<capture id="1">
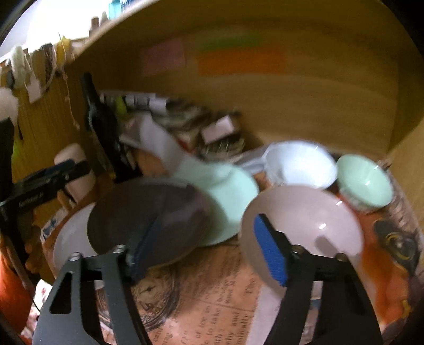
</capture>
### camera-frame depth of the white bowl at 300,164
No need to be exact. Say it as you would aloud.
Twenty-nine centimetres.

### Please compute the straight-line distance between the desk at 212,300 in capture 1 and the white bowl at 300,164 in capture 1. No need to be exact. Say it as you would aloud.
Twenty-eight centimetres.

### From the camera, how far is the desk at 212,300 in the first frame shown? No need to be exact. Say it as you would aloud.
Fourteen centimetres.

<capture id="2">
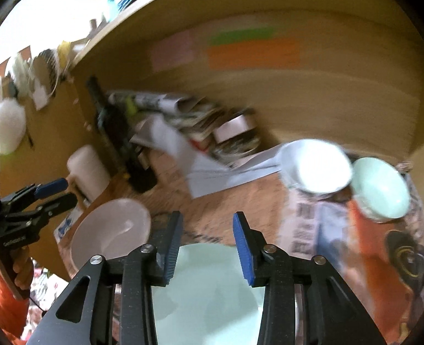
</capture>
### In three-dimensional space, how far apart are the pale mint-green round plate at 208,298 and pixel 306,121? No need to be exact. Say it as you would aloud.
Thirty-five centimetres.

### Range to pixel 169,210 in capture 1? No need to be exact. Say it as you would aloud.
Twenty-five centimetres.

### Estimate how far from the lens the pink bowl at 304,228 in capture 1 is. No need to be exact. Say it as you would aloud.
Eighteen centimetres.

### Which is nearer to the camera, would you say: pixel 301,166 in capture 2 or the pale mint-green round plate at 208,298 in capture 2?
The pale mint-green round plate at 208,298 in capture 2.

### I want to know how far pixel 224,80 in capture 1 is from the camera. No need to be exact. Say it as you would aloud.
Thirty-one centimetres.

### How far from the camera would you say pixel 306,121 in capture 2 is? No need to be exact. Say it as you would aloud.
Thirty centimetres.

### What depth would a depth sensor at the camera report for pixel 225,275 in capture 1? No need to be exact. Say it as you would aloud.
Sixteen centimetres.

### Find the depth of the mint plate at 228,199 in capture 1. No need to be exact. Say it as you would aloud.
Twenty-six centimetres.

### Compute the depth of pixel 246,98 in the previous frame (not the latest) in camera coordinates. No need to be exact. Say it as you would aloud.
Thirty-two centimetres.

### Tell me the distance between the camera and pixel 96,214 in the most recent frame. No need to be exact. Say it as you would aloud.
Twenty-five centimetres.

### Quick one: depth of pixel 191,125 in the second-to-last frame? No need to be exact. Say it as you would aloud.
Thirty-one centimetres.

